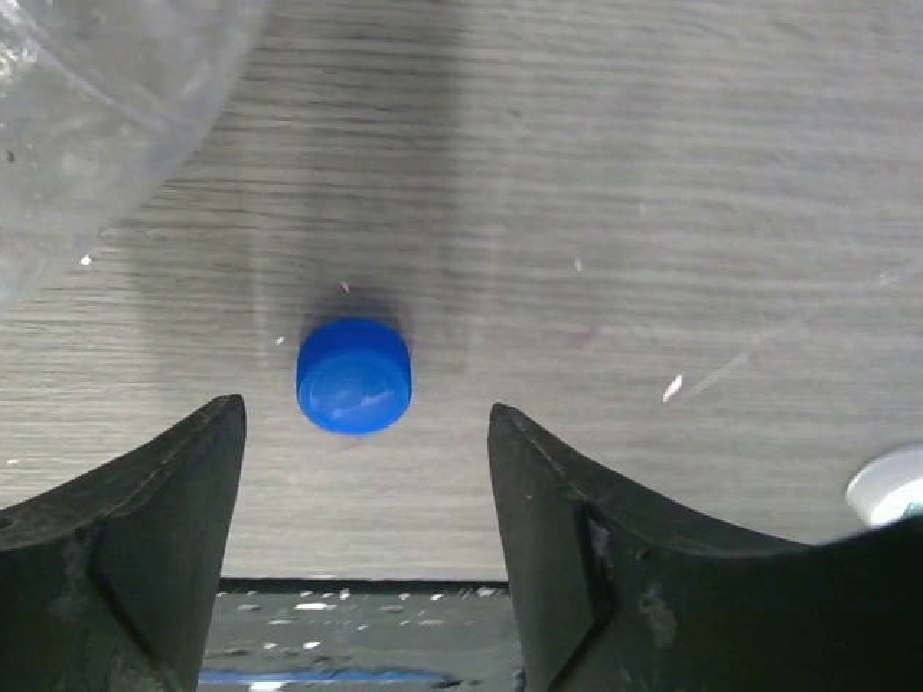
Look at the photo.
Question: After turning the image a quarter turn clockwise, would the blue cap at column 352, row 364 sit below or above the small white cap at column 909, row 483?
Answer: above

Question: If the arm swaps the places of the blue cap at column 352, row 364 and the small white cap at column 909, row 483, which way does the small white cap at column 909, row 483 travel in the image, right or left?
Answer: left

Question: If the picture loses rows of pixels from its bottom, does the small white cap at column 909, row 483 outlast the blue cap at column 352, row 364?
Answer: no

